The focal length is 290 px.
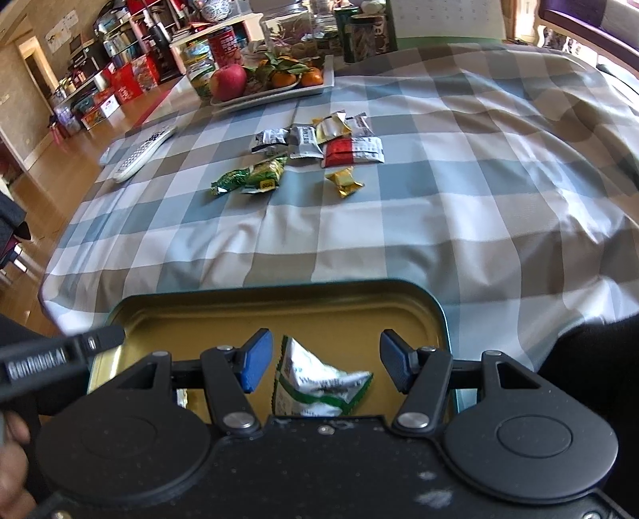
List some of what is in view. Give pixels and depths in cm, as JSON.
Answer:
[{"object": "tin", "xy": [280, 296], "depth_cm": 22.5}, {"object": "snack packets", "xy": [312, 152], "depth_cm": 36.1}, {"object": "fruit tray", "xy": [280, 90], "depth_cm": 47.8}]

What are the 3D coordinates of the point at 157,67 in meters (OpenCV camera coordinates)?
(-1.643, -1.880, 2.072)

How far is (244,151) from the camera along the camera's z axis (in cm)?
41.7

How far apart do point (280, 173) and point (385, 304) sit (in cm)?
21.2

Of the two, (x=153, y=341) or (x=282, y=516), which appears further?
(x=153, y=341)

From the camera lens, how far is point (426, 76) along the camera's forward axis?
45.1cm

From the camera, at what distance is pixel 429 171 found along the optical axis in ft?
1.04

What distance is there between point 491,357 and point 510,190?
27.5cm

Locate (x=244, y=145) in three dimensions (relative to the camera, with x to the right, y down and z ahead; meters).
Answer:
(-0.130, -0.182, 0.427)

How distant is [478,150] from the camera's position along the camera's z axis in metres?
0.33

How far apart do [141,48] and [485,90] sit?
3277mm

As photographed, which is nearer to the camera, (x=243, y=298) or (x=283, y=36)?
(x=243, y=298)

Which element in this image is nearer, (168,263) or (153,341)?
(153,341)

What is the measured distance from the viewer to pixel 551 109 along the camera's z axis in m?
0.35

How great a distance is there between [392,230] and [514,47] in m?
0.51

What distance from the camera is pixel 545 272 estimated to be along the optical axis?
0.757ft

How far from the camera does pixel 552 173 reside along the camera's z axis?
0.28m

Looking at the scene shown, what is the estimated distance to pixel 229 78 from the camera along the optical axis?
44.7cm
